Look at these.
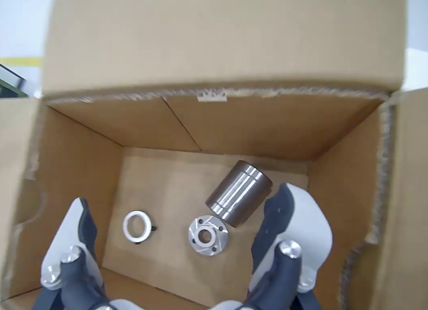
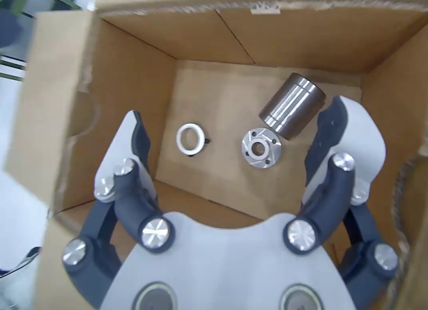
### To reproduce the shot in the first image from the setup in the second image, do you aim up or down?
up

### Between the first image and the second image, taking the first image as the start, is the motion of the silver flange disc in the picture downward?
no

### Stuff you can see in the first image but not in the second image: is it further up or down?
up

